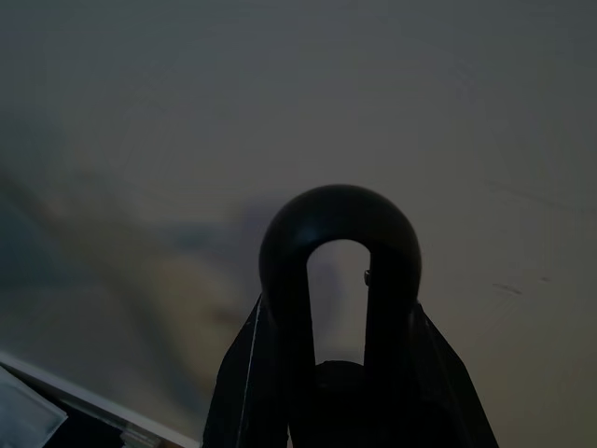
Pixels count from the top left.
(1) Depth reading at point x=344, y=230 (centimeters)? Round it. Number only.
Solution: 7
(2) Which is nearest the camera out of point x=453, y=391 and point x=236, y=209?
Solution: point x=453, y=391
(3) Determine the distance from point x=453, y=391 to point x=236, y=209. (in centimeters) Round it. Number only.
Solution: 21
